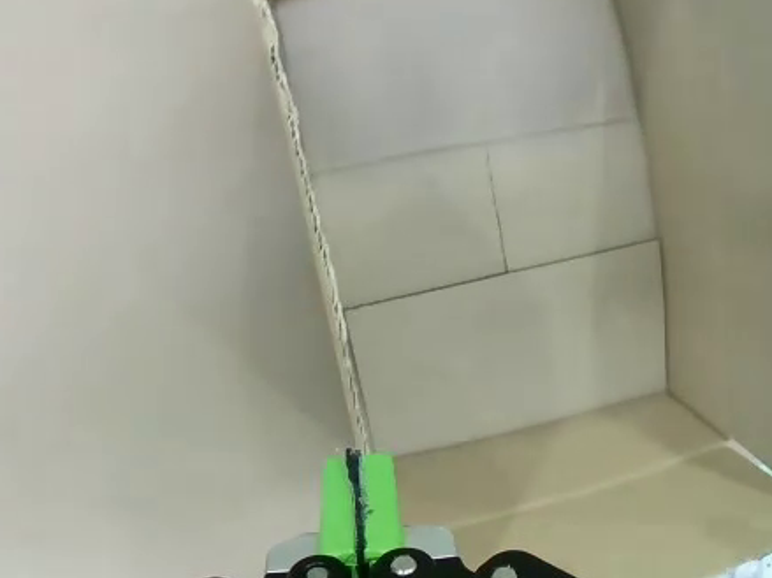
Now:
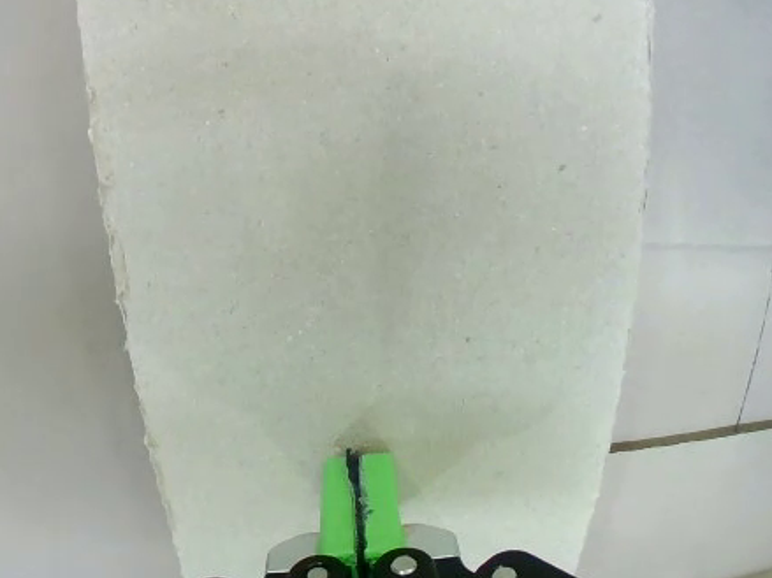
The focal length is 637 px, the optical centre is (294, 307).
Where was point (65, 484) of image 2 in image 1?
[71, 397]
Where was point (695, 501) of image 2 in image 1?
[501, 338]
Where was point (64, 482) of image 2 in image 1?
[70, 396]
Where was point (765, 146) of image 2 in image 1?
[450, 86]
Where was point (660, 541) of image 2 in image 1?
[488, 377]
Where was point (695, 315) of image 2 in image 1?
[437, 199]
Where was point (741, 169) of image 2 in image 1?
[436, 103]
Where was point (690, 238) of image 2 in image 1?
[413, 152]
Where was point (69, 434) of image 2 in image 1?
[71, 356]
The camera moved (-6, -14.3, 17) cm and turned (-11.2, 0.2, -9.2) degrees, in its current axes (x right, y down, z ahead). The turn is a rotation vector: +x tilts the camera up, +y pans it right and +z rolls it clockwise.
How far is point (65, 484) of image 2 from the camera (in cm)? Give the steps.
Match in image 1: (71, 397)
Lens distortion: too large to triangulate
Estimated depth ≈ 30.9 cm
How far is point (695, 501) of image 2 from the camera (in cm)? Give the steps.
Match in image 1: (501, 338)
Lens distortion: too large to triangulate
Estimated depth ≈ 27.9 cm
